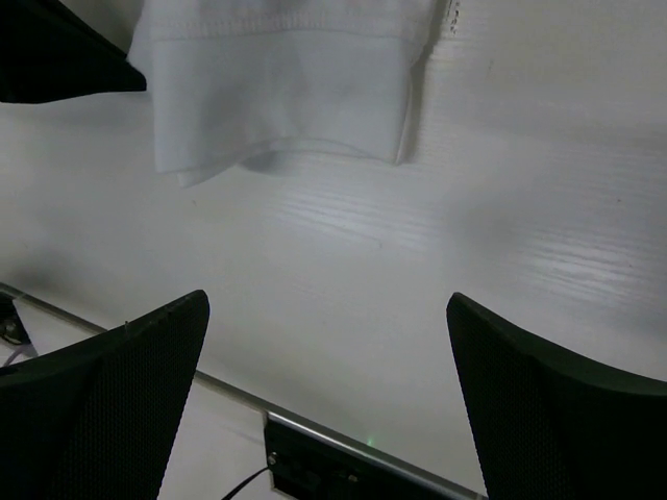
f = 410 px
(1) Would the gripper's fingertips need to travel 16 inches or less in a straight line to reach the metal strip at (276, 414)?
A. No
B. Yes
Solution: B
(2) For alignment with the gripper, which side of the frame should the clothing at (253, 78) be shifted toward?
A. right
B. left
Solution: A
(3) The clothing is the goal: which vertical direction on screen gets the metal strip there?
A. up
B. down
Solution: A
